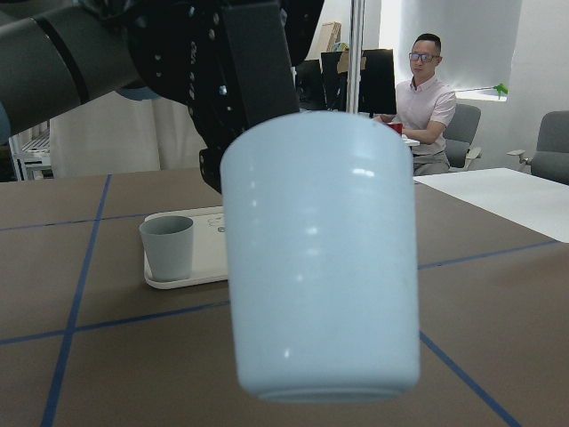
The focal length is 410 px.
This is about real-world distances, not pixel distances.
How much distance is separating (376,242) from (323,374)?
0.05 m

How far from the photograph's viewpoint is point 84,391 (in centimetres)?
40.6

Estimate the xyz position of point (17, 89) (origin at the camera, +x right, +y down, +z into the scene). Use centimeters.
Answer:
(-17.7, -8.1, 27.0)

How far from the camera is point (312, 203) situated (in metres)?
0.14

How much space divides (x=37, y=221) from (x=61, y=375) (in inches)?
21.06

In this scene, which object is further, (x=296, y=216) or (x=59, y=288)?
(x=59, y=288)

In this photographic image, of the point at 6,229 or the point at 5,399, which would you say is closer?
the point at 5,399

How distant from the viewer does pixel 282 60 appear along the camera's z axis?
0.21m

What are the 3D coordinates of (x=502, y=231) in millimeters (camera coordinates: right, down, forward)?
(411, 37, 777)

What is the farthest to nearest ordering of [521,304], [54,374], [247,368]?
1. [521,304]
2. [54,374]
3. [247,368]

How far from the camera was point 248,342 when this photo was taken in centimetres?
13.8

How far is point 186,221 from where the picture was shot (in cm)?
61.9

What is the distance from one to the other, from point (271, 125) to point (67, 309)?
1.678 feet

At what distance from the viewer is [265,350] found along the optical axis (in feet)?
0.43

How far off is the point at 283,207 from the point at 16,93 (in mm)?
233

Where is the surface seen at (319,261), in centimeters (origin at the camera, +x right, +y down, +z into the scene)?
(1.1, 1.6, 13.4)

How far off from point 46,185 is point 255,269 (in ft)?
3.81

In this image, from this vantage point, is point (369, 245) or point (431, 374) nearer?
point (369, 245)

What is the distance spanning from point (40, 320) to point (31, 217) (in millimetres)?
439

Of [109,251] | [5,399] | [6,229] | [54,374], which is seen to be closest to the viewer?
[5,399]

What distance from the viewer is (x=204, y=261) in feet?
2.21

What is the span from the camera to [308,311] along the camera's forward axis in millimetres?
130

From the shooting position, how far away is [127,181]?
44.58 inches
